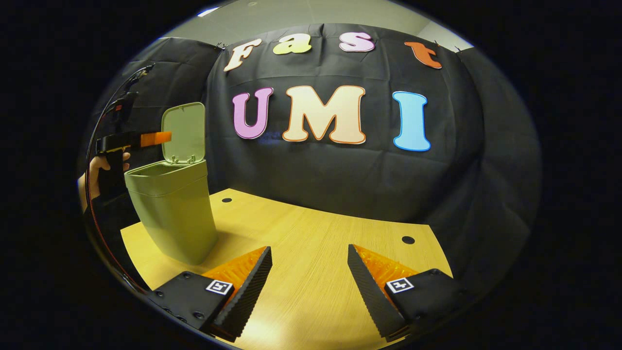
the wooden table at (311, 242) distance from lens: 19 in
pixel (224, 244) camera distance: 17 in
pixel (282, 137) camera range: 27 in
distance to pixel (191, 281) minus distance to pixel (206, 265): -10 in
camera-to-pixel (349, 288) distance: 12 in
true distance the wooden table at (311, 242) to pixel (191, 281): 18 in
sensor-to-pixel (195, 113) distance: 12 in
